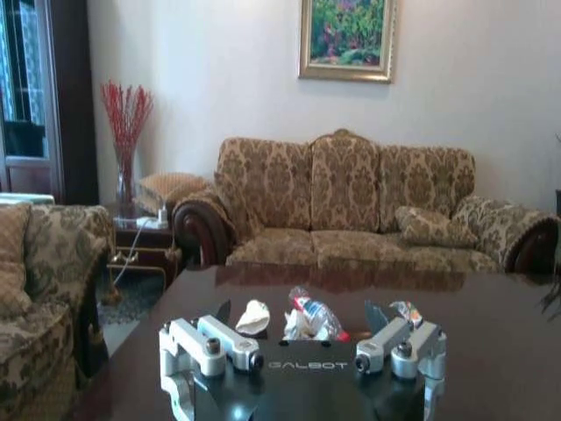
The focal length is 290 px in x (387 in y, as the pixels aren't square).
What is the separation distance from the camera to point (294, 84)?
2.312m

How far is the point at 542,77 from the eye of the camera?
7.378 ft

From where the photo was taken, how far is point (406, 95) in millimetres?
2304

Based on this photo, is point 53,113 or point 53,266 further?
point 53,113

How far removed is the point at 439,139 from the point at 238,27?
5.758ft

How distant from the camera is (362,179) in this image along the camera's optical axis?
6.766 ft

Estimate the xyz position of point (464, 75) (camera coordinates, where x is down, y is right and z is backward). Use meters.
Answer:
(-0.817, 1.443, -2.276)

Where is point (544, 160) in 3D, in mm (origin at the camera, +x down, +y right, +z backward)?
(-310, 2108, -2293)

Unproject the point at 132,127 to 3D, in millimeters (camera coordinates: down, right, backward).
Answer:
(-491, -1192, -2213)

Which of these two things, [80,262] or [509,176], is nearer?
[80,262]

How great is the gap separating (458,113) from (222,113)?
192.4 cm

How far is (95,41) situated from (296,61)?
1.634 metres

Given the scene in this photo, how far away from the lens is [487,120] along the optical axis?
2293 mm

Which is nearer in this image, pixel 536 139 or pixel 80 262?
pixel 80 262

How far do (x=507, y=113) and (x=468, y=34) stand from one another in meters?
0.576

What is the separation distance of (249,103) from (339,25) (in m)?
0.852

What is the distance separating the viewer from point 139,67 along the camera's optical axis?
2304 mm

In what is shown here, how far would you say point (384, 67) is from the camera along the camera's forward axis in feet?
7.464

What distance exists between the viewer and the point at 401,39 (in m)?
2.266

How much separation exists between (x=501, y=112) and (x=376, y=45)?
1.099 metres

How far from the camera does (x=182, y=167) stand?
2363 mm
